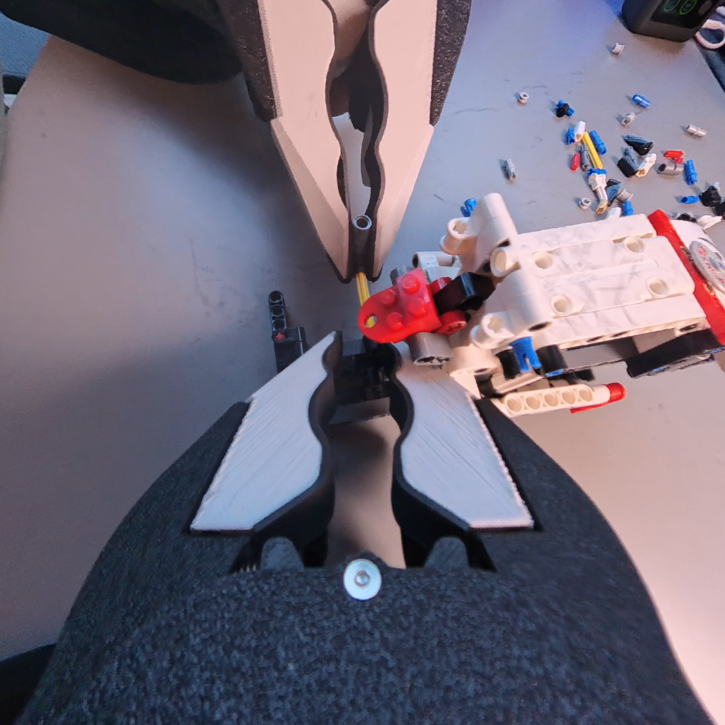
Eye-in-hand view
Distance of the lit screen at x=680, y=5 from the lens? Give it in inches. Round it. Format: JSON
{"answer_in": 13}
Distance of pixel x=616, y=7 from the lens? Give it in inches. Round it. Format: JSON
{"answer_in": 14}
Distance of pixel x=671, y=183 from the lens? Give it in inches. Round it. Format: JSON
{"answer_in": 10}
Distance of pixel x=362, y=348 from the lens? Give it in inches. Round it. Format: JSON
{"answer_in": 6}
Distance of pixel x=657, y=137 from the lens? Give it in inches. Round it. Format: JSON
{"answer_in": 11}
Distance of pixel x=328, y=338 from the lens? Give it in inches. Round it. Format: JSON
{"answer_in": 5}
